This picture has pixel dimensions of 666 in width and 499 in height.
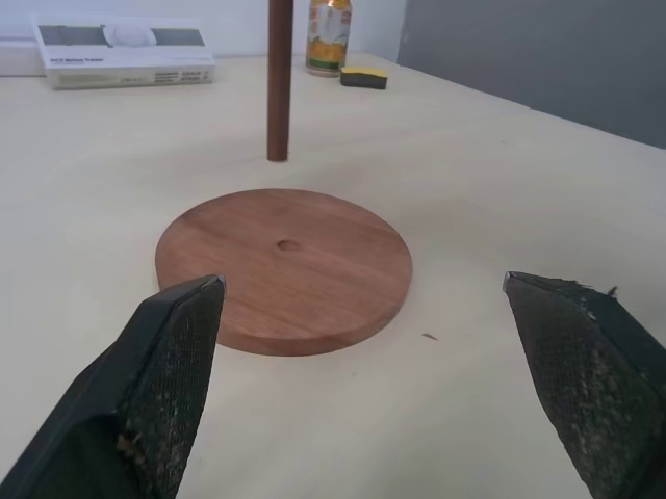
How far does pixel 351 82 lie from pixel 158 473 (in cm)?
59.8

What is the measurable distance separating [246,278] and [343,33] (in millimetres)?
521

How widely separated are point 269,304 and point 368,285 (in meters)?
0.051

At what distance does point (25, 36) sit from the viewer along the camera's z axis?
1.686ft

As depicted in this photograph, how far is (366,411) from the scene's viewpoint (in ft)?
0.515

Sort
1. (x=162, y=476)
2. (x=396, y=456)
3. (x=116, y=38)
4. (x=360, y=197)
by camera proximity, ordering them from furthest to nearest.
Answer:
1. (x=116, y=38)
2. (x=360, y=197)
3. (x=396, y=456)
4. (x=162, y=476)

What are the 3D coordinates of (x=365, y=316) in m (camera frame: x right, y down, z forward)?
(0.014, 0.029, 0.186)

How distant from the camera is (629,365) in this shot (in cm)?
6.1

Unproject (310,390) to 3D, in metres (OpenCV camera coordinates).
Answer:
(-0.009, 0.055, 0.163)

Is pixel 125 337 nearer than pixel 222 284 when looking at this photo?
Yes

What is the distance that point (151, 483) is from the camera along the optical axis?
2.41 inches

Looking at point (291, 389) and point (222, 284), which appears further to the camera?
point (291, 389)

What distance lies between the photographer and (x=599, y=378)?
0.067 meters

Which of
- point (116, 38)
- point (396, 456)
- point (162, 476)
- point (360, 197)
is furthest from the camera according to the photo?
point (116, 38)

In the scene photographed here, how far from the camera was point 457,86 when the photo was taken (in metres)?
0.664

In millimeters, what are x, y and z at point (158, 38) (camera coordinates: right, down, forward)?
(-212, -257, 492)

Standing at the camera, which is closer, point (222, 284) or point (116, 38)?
point (222, 284)

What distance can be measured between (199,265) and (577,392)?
0.560 ft

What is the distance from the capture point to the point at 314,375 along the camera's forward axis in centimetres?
16.9

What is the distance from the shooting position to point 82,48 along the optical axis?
459 mm

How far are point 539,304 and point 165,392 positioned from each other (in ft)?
0.243

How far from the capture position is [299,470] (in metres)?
0.136

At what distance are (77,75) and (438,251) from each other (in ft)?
1.468
